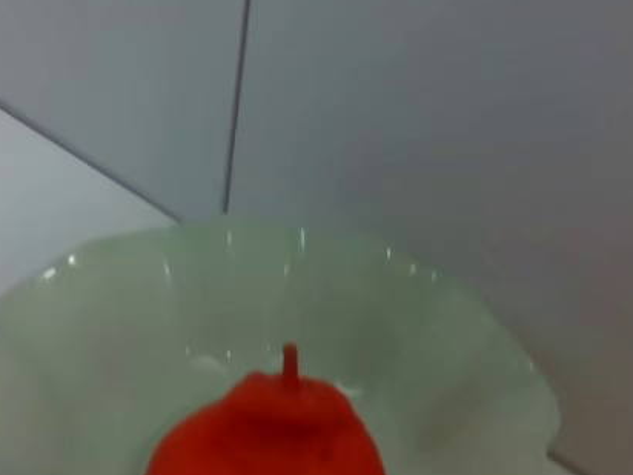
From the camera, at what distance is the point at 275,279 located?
42.6 centimetres

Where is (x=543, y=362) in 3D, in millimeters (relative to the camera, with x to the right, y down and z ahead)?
(93, 51, 388)

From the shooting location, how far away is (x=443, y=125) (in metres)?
0.38

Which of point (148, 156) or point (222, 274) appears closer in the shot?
point (222, 274)

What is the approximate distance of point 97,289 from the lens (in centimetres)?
39.5

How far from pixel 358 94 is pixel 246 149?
8.4 centimetres

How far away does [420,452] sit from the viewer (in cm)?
38.2

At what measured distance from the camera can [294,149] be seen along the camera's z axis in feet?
1.45

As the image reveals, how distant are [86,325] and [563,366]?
0.20 meters

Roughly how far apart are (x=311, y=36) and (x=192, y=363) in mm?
156

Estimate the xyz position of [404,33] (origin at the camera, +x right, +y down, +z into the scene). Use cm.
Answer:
(3.5, -8.2, 37.3)

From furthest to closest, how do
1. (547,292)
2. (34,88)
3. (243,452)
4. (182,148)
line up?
1. (34,88)
2. (182,148)
3. (547,292)
4. (243,452)

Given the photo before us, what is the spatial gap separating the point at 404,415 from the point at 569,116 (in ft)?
0.47

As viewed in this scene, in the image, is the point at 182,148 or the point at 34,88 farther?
the point at 34,88

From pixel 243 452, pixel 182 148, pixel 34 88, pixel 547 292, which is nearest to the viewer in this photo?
pixel 243 452

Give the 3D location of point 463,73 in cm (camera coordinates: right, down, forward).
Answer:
(5.7, -6.4, 36.1)

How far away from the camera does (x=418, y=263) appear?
41.1cm

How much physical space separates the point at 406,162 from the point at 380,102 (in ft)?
0.09

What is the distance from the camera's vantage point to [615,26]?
1.032ft

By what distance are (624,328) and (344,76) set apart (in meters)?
0.15

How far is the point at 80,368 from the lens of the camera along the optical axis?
1.253 feet

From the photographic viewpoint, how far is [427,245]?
1.333ft
